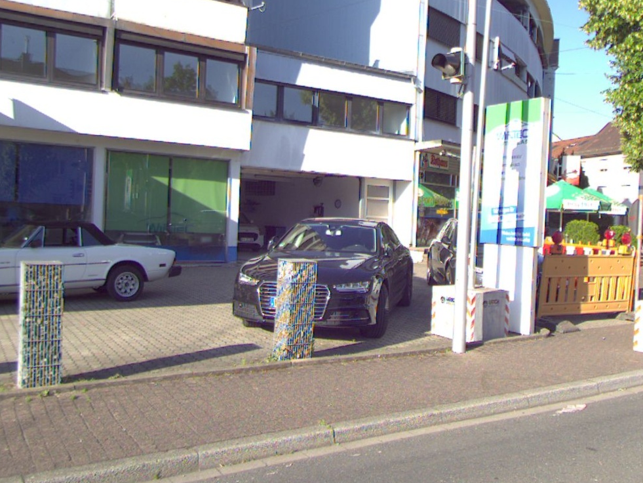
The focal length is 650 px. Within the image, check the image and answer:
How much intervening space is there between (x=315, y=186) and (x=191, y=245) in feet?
25.6

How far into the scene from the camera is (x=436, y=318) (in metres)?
8.31

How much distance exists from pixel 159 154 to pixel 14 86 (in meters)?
3.84

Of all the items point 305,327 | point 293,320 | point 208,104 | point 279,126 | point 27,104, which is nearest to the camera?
point 293,320

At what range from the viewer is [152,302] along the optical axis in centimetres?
1008

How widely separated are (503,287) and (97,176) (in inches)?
459

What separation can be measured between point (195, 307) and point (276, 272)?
3555mm

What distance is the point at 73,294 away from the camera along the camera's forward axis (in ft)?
35.3

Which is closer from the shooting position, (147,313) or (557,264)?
(147,313)

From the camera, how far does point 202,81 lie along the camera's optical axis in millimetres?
20167

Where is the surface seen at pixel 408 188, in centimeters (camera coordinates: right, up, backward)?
(291, 171, -2149)

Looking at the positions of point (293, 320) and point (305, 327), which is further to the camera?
point (305, 327)

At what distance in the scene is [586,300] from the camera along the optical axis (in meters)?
10.2

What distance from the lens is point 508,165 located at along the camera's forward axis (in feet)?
28.4

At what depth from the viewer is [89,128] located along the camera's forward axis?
1578cm

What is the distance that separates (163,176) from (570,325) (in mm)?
11667

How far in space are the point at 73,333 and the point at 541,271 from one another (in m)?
6.52

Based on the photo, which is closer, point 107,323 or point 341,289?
point 341,289

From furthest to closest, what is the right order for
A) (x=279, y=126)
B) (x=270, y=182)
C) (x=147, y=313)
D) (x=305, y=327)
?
(x=270, y=182), (x=279, y=126), (x=147, y=313), (x=305, y=327)

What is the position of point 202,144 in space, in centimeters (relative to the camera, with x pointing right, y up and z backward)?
(-325, 256, -1785)

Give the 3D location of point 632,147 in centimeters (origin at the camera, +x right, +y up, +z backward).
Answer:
(827, 241, -1683)

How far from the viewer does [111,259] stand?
10.9 meters

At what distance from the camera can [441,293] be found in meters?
8.32
